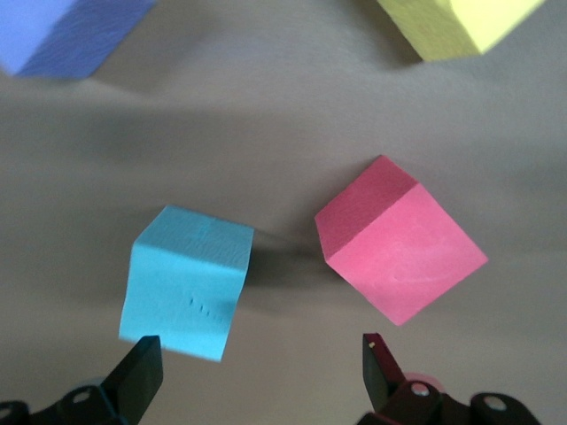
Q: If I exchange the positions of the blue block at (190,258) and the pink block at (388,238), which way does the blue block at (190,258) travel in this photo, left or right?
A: Right.
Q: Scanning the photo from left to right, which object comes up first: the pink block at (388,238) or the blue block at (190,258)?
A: The blue block.
